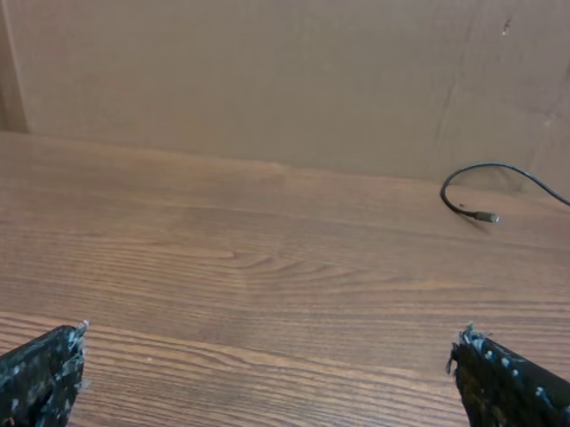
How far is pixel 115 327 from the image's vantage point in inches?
12.06

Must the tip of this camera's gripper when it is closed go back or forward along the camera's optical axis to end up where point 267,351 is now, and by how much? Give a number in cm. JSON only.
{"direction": "forward", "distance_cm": 20.5}

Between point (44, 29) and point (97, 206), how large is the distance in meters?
0.320

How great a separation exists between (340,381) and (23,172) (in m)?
0.505

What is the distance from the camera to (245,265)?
39.3cm

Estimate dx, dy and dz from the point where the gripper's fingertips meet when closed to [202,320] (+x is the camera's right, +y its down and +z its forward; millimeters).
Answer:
(-66, 56, 227)

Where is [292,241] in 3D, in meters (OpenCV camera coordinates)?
(0.008, 0.032, 0.437)

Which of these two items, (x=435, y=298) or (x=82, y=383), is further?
(x=435, y=298)

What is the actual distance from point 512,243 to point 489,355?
0.453 meters

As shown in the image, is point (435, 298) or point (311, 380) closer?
point (311, 380)

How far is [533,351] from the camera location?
12.77 inches

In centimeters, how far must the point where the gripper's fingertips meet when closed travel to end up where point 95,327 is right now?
26.4

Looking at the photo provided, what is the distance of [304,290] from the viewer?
36.6cm

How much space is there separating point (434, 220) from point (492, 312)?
16.8 centimetres

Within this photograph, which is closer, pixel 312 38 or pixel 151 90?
pixel 312 38

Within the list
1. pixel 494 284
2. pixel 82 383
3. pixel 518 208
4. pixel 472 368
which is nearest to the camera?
pixel 472 368

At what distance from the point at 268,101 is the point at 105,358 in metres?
0.428

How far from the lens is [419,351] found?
12.38 inches

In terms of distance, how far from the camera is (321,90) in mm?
571

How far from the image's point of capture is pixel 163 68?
0.579m

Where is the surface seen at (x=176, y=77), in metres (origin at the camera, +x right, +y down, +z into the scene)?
(-0.166, -0.208, 0.584)

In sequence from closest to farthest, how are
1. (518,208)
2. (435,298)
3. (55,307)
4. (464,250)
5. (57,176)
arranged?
(55,307), (435,298), (464,250), (57,176), (518,208)

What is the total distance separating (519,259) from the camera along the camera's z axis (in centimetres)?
44.6

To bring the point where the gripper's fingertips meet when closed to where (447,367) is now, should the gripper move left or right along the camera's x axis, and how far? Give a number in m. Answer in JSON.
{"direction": "right", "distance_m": 0.130}

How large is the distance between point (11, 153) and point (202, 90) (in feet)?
1.011

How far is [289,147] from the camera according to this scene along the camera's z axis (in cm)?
61.7

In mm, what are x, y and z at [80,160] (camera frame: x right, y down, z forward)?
(-311, -80, 575)
